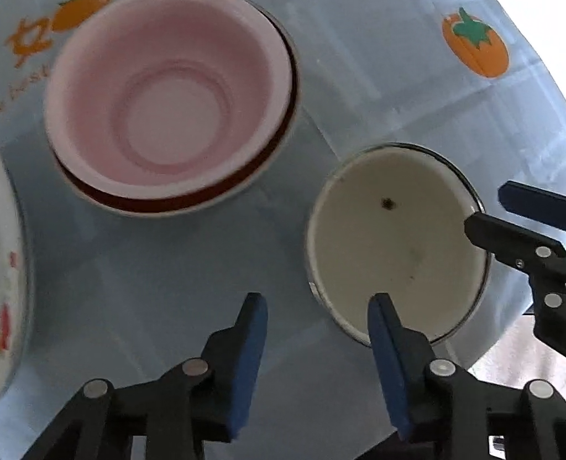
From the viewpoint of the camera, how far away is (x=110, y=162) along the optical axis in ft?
0.508

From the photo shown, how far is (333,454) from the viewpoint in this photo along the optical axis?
0.181 m

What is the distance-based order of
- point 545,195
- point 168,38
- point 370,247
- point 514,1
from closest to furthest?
point 545,195 < point 168,38 < point 370,247 < point 514,1

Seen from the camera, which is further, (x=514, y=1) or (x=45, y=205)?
(x=514, y=1)

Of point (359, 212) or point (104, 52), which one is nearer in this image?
point (104, 52)

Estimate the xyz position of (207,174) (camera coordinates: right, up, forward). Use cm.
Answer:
(-3.0, 2.1, 13.1)

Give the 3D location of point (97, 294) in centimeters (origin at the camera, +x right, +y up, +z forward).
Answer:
(-10.9, -3.8, 17.6)

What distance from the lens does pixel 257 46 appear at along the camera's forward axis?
6.02 inches

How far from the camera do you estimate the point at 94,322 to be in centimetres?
17.3

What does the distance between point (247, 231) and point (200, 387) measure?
0.125m

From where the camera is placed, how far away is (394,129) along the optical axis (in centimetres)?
21.8

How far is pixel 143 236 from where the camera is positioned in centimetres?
18.5

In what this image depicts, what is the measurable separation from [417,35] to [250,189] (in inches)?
7.75

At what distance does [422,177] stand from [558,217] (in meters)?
0.083

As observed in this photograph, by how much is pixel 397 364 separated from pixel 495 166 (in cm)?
22.1

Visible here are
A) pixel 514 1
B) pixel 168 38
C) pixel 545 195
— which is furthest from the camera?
pixel 514 1

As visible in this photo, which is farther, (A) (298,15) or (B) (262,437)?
(A) (298,15)

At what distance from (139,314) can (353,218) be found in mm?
140

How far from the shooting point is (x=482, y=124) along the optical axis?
0.767 feet

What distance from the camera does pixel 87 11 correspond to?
0.198 meters

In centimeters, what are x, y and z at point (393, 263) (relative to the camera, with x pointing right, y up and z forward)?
(6.9, -2.1, 20.4)

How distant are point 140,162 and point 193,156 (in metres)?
0.030

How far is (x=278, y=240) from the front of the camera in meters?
0.196
